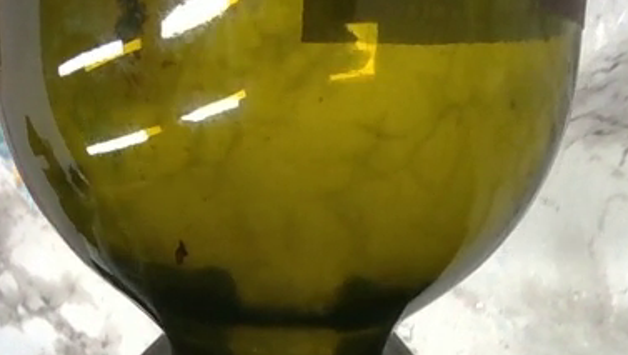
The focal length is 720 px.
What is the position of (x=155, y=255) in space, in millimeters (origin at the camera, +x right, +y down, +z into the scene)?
(-18, 9, 82)

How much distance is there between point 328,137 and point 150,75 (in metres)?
0.020

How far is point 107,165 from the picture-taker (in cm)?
8.0

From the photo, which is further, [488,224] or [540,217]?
[540,217]

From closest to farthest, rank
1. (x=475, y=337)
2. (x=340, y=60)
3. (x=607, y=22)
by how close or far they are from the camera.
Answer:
(x=340, y=60) < (x=607, y=22) < (x=475, y=337)

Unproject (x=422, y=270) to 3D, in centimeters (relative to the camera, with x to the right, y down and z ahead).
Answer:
(1.3, 1.1, 8.3)

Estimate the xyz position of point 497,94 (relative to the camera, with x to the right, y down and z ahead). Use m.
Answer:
(0.020, -0.009, 0.080)

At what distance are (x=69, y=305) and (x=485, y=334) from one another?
1.176ft

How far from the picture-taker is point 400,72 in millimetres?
74

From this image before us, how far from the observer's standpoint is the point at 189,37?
0.244ft

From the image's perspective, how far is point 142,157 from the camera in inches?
3.07

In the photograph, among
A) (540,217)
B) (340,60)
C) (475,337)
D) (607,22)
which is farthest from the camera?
(475,337)

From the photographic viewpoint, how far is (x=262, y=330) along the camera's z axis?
85 mm

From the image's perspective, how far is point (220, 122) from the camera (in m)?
0.075

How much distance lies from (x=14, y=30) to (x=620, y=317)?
8.94 inches

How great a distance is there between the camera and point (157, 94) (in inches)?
3.00

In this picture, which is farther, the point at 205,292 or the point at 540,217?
the point at 540,217

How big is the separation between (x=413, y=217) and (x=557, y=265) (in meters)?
0.203

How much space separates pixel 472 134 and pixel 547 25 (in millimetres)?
17

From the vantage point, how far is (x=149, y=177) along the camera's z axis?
78 mm

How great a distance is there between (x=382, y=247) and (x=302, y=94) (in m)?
0.019

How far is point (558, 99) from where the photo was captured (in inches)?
3.53

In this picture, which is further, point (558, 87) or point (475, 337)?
point (475, 337)
